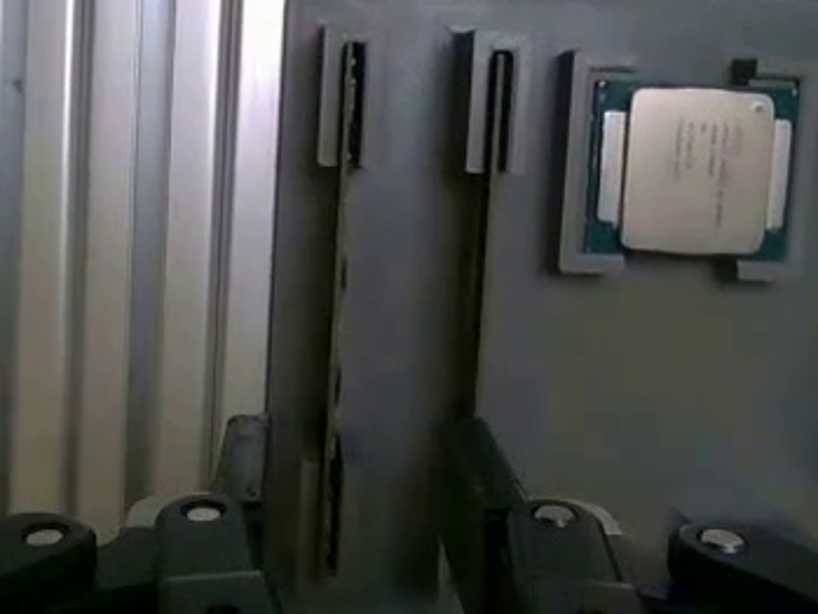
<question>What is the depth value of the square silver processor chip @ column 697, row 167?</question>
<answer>234 mm</answer>
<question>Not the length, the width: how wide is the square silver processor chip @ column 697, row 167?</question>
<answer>38 mm</answer>
